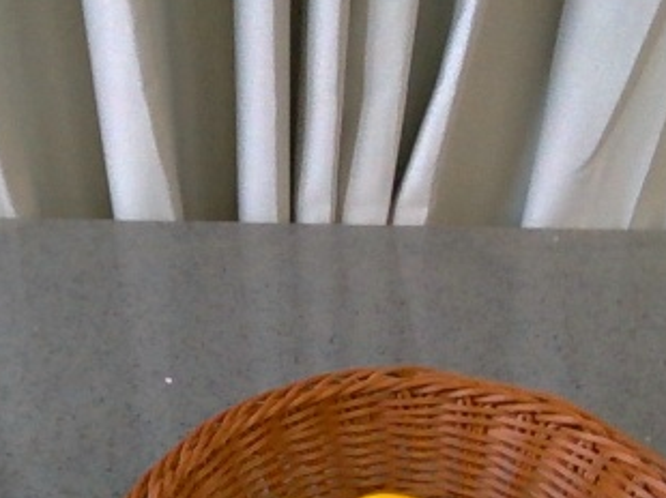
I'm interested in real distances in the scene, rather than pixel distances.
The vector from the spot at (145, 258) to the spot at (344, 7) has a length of 22.1 cm.
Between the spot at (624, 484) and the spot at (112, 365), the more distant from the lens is the spot at (112, 365).
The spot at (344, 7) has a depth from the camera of 56.6 cm.
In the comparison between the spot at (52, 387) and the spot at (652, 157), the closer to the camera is the spot at (52, 387).
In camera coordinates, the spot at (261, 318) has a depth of 55.0 cm.
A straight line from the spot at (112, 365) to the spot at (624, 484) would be 29.3 cm long.
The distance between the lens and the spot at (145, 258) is 61.2 cm.
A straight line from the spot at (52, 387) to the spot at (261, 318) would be 13.9 cm long.
